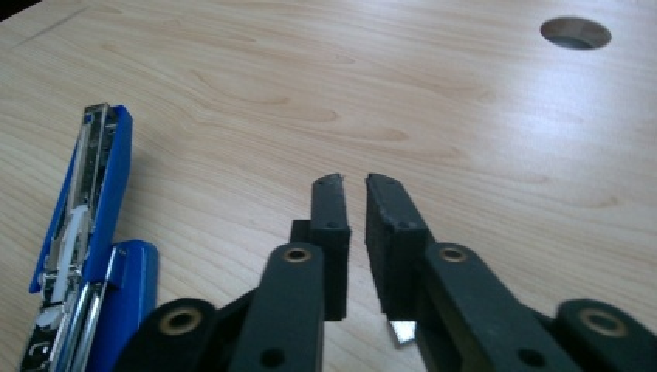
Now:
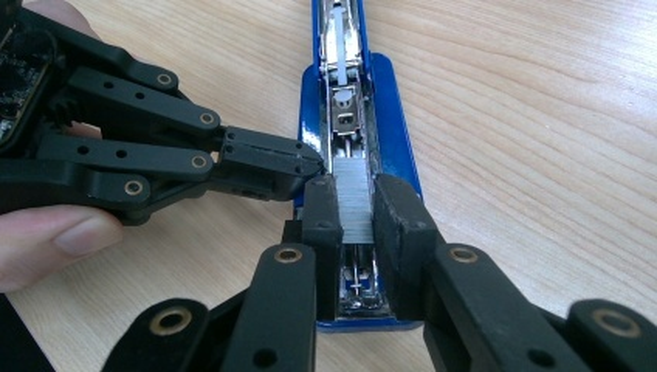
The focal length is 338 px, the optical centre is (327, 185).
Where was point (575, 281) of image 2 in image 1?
out of view
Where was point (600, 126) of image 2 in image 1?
hidden
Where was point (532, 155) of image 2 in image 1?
hidden
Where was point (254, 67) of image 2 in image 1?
[24, 252]
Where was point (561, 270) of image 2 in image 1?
out of view
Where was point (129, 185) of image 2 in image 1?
out of view
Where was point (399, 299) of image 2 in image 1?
on the gripper
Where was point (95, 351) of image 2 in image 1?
out of view
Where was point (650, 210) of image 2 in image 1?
out of view
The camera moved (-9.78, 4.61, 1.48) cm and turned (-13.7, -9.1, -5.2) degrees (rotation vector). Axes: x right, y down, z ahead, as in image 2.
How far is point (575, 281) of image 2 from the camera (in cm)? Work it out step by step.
Match in image 1: out of view, so can't triangulate
Depth by eye ≈ 12.8 cm
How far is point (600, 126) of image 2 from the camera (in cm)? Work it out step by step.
Match in image 1: hidden, so can't triangulate
Depth by eye ≈ 15.0 cm
